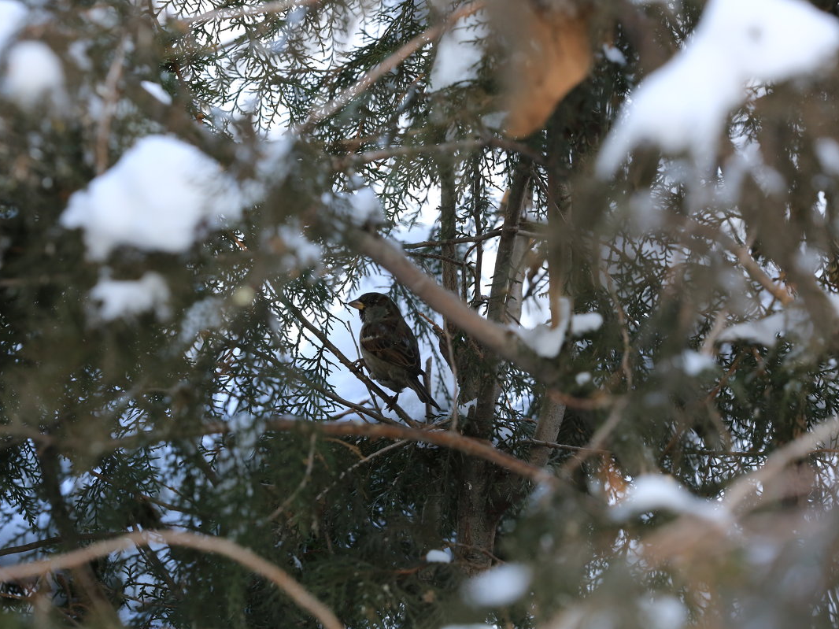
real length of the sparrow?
14.0 cm.
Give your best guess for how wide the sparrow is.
5.7 cm.
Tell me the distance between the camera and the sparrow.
95.5 cm.
